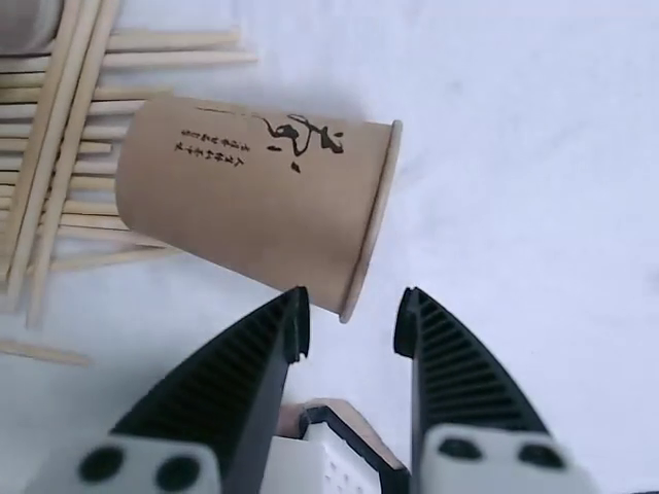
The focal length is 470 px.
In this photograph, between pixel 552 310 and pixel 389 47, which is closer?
pixel 389 47

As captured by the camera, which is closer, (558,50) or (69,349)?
(558,50)

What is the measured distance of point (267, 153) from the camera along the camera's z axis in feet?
0.472

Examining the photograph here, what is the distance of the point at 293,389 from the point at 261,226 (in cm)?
12.7

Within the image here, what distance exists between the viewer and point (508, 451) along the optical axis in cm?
7.7

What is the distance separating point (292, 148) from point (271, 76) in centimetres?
5.8

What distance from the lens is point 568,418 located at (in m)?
0.244

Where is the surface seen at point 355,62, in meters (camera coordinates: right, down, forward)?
(0.013, -0.070, 0.184)

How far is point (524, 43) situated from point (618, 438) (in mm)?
209

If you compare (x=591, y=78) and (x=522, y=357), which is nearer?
(x=591, y=78)

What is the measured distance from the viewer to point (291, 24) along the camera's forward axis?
0.588 ft

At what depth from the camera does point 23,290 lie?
0.729 feet

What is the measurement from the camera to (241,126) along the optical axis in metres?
0.149

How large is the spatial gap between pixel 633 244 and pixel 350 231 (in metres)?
0.146

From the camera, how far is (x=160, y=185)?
0.152 metres

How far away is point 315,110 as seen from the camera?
190 mm

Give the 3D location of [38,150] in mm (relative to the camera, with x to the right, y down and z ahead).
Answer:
(-119, -37, 195)

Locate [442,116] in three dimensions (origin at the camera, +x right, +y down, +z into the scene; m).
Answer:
(0.048, -0.050, 0.190)

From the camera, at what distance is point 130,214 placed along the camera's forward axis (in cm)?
16.2

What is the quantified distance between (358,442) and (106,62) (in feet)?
0.703
